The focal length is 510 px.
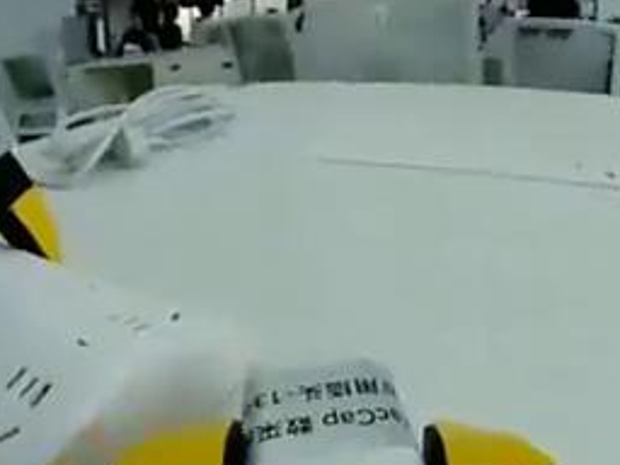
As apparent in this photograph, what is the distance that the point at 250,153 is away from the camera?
47.7 centimetres

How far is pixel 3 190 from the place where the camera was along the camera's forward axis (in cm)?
22.0

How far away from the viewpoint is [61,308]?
0.158 meters

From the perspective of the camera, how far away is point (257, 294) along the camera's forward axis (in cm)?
22.8

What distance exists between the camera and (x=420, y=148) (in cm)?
46.5

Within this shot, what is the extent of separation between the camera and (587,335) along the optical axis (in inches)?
6.90

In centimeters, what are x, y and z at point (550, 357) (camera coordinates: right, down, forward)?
(8.6, 4.6, 16.7)

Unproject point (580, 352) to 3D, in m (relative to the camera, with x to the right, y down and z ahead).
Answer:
(0.099, 0.045, 0.166)

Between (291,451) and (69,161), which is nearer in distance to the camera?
(291,451)

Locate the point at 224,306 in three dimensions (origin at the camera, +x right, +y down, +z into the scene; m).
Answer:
(-0.037, 0.032, 0.219)

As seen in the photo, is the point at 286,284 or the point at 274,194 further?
the point at 274,194

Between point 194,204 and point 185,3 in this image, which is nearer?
point 194,204

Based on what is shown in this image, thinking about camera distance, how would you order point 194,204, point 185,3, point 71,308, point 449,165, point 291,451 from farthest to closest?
point 185,3, point 449,165, point 194,204, point 71,308, point 291,451

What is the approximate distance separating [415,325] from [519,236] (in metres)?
0.109

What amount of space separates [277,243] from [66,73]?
349.9 centimetres

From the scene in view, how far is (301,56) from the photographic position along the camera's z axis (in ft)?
4.407

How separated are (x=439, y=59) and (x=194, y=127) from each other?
2.455 ft

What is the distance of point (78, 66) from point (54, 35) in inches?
36.05

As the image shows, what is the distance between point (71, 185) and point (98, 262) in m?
0.190

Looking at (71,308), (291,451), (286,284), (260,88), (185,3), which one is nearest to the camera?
(291,451)

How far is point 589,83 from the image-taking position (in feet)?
5.428

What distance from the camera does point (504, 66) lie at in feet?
5.937

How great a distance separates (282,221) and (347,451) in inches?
8.86
